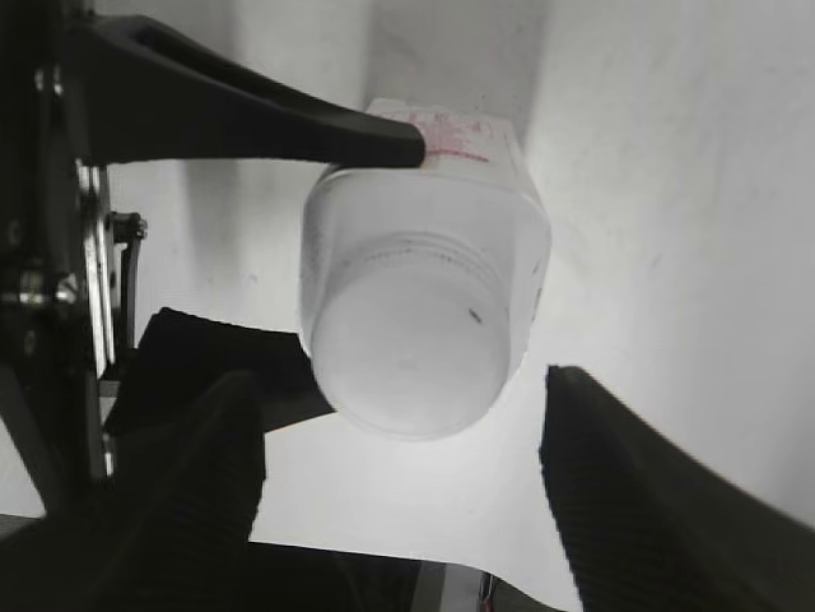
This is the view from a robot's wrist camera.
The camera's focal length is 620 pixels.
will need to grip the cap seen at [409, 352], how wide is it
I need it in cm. 3.8 cm.
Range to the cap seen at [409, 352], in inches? 4.7 in.
